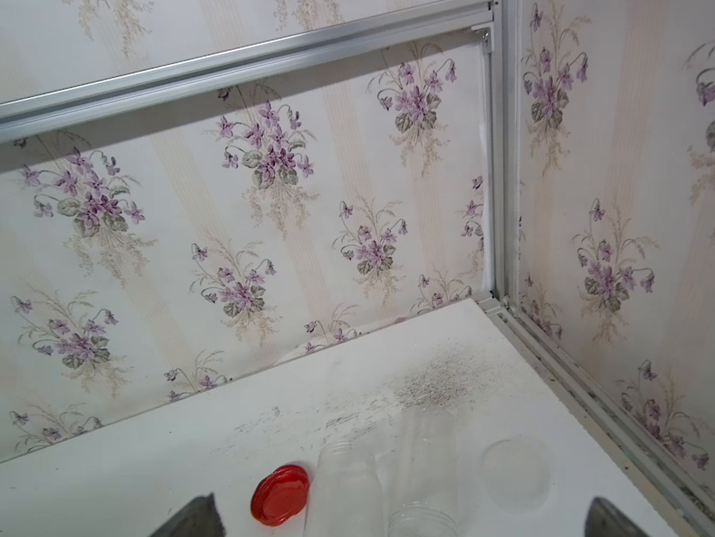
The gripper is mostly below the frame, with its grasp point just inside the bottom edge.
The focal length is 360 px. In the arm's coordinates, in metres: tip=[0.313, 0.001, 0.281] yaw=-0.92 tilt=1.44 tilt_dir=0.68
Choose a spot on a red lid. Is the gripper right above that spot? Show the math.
Red lid: pixel (282, 492)
Spot straight below the gripper: below the image
Offset right in the image ≈ -0.188 m
Offset up in the image ≈ 0.179 m
Image right, in the arm's axes = (cos(yaw), sin(yaw)) = (cos(-0.92), sin(-0.92)) = (0.606, -0.796)
Image up, in the arm's axes = (-sin(yaw), cos(yaw)) = (0.796, 0.606)
Move = offset right * image right + offset up * image up = -0.188 * (0.606, -0.796) + 0.179 * (0.796, 0.606) = (0.029, 0.258) m
Target = tip + move = (0.313, 0.001) + (0.029, 0.258) = (0.342, 0.259) m
Length of the move = sqrt(0.029^2 + 0.258^2) = 0.260 m
Lined up (within 0.02 m)? 0.260 >= 0.02, so no
